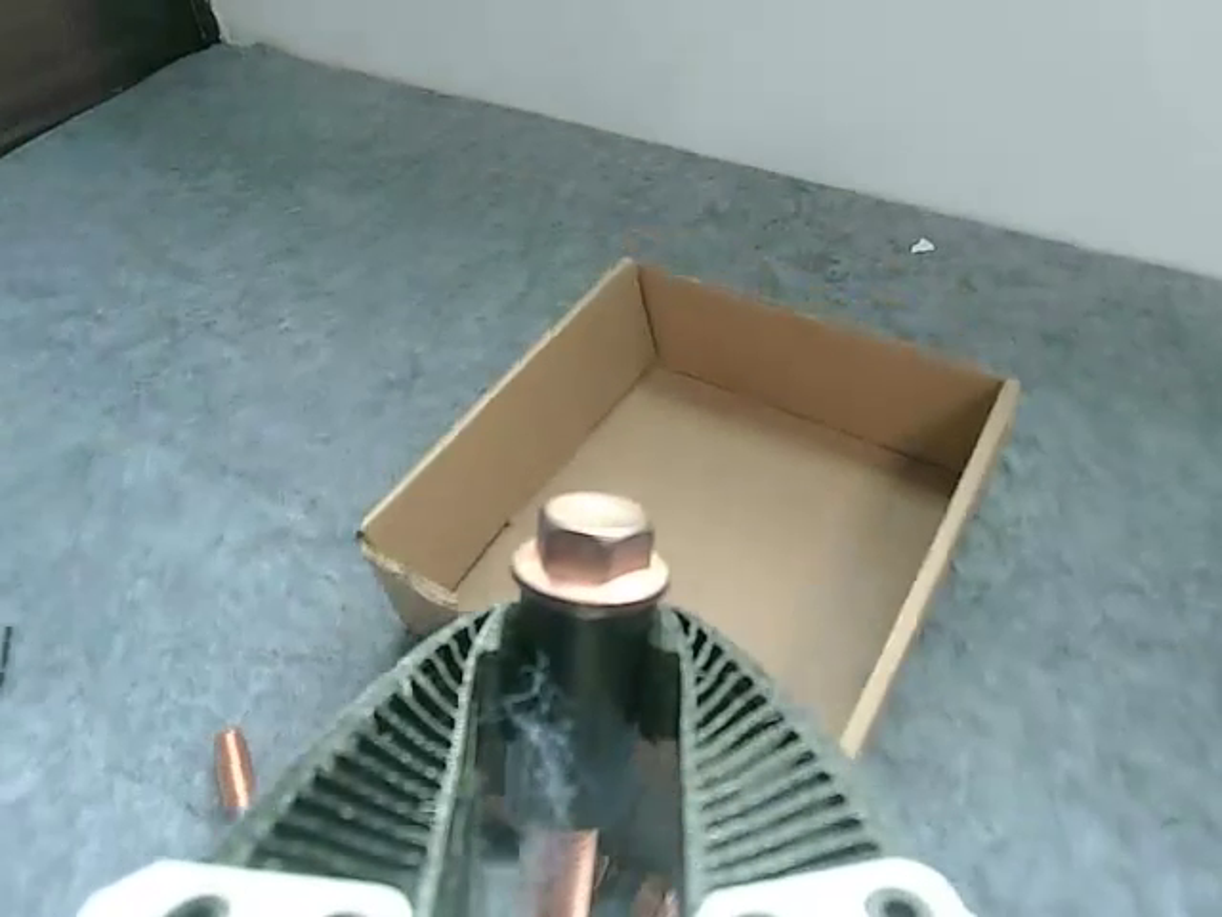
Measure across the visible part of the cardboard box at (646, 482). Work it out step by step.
Actual size ≈ 15.4 cm
Opposite edges: (457, 425), (944, 572)
Size in the image = √((944 - 457)² + (572 - 425)²) = 509 px
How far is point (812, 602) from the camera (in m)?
0.28
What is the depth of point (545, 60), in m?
0.49
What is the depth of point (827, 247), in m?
0.41
